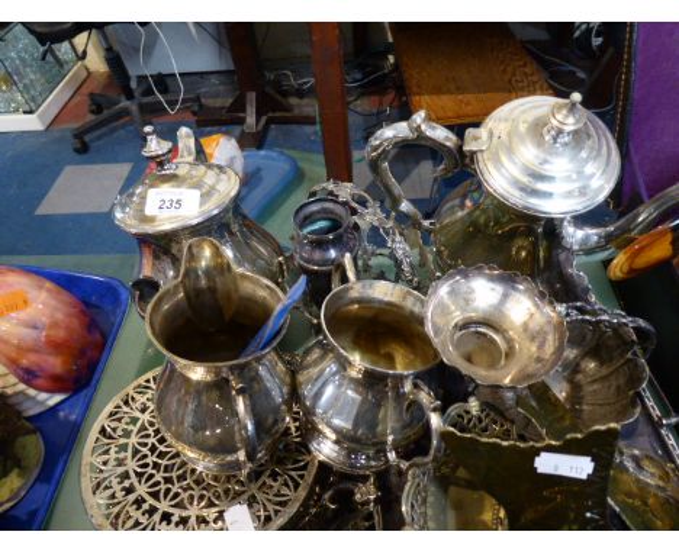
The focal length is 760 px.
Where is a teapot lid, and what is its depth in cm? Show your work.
Position in the image: (546, 155)
Opposite edges: (464, 138), (618, 171)
Apparent size = √((618 − 464)² + (171 − 138)²) = 157 px
Physical size ≈ 10.6 cm
Depth = focal length × physical size / apparent size = 760 × 10.6 / 157 = 51.3 cm
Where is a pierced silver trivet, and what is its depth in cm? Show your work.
Position in the image: (176, 485)
Opposite edges: (83, 461), (306, 490)
Apparent size = √((306 − 83)² + (490 − 461)²) = 225 px
Physical size ≈ 16.9 cm
Depth = focal length × physical size / apparent size = 760 × 16.9 / 225 = 57.1 cm
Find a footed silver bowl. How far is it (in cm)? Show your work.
Position in the image: (495, 327)
Opposite edges: (428, 295), (560, 357)
Apparent size = √((560 − 428)² + (357 − 295)²) = 146 px
Physical size ≈ 10.0 cm
Depth = focal length × physical size / apparent size = 760 × 10.0 / 146 = 52.1 cm
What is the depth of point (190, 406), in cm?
51.5
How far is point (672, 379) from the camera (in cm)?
60.4
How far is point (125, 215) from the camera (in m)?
0.577
